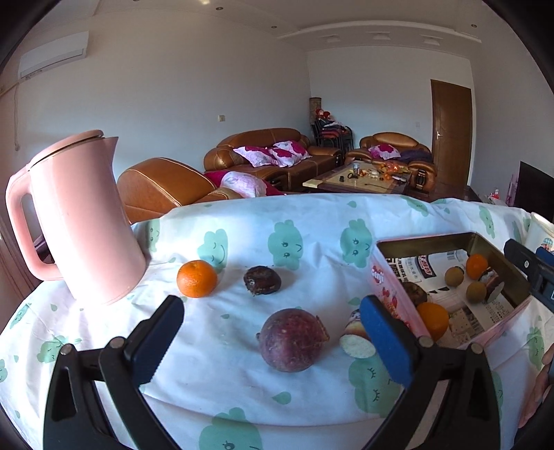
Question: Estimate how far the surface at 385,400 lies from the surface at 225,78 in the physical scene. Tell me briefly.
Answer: approx 127.4 inches

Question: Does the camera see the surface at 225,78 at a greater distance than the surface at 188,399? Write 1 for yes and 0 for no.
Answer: 1

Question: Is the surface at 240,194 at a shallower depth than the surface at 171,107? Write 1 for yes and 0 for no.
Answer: 1

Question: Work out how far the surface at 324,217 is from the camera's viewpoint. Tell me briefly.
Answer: I'd estimate 10.5 inches.

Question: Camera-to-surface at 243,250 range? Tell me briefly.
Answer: I'd estimate 10.9 inches.

